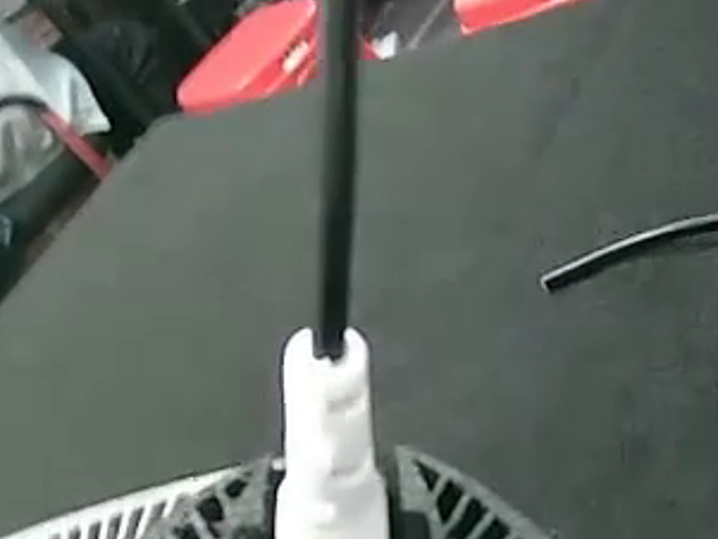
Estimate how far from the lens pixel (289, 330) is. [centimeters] Close to 46.2 cm.
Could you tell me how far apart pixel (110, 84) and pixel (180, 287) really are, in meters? About 1.585 m apart.
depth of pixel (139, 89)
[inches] Looks like 82.7 in.
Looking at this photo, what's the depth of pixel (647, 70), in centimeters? Approximately 43.2 cm.
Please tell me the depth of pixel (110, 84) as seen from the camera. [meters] About 2.071 m.
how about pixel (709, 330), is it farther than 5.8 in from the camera yes
